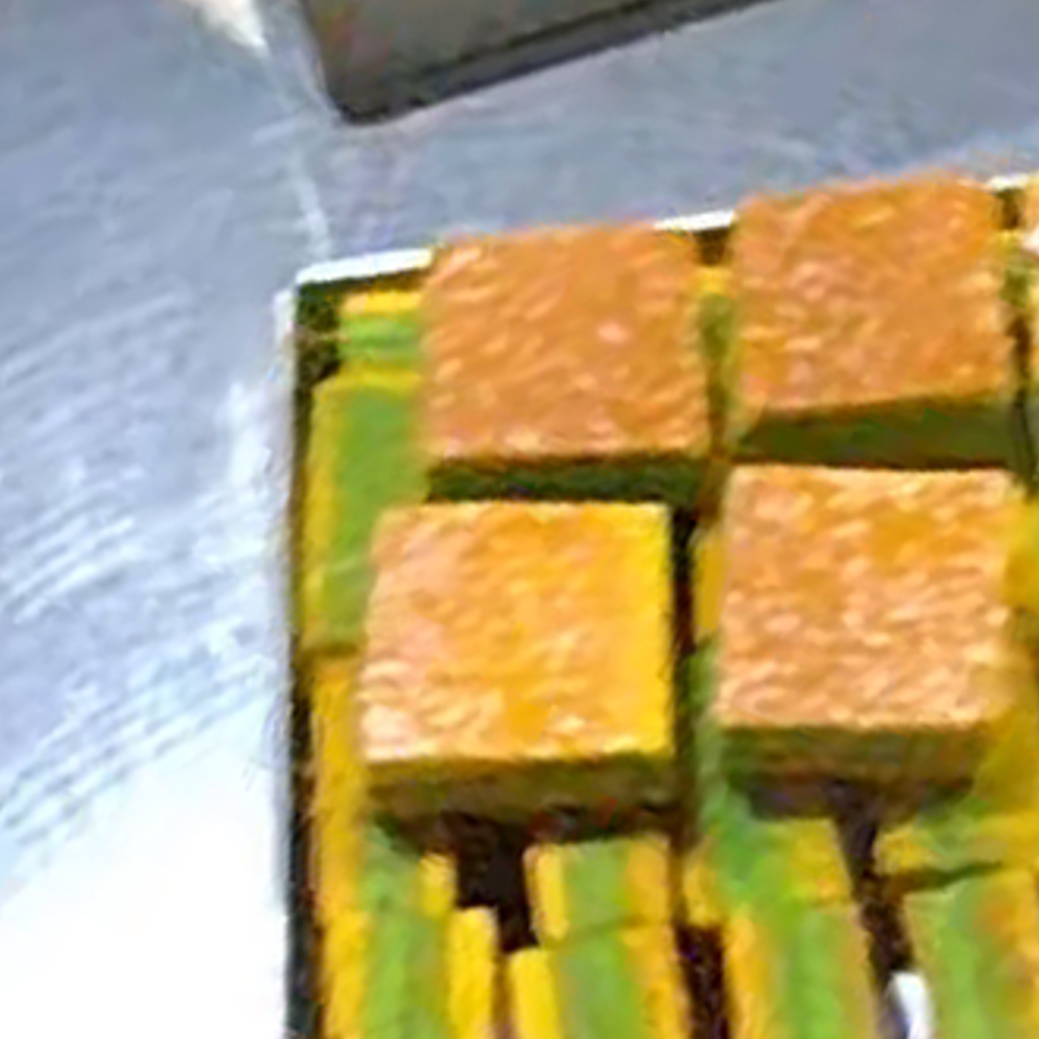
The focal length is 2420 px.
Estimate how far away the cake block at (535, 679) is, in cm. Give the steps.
Opposite edges: (357, 660), (675, 660)
Actual size ≈ 7.9 cm
Size in the image = 675 − 357 = 318 px
Depth = focal length × actual size ÷ size in the image = 2420 × 7.9 ÷ 318 = 60.1 cm
